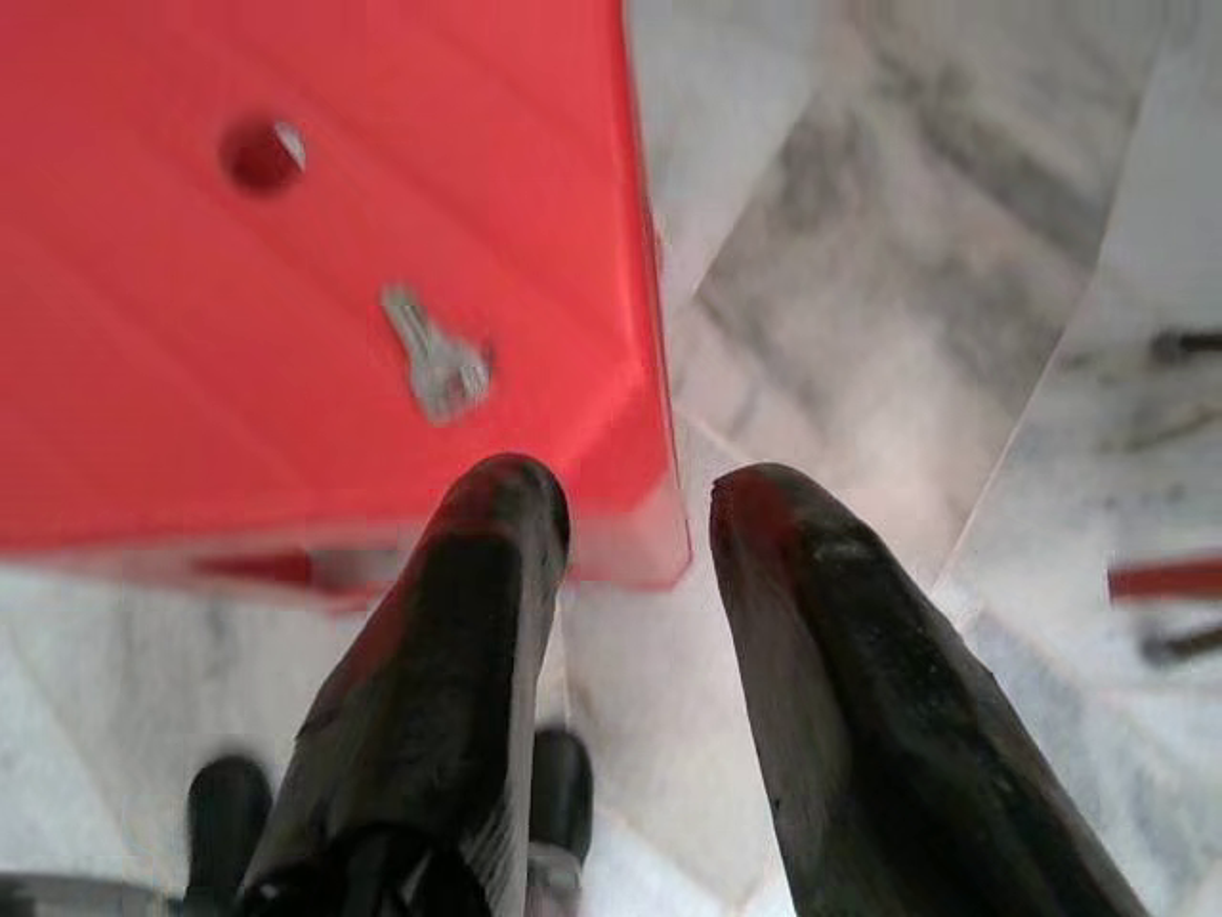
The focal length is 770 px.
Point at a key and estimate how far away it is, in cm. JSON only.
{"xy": [451, 373], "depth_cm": 25.9}
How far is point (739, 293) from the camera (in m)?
0.72
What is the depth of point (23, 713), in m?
0.67
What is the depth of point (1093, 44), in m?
0.76
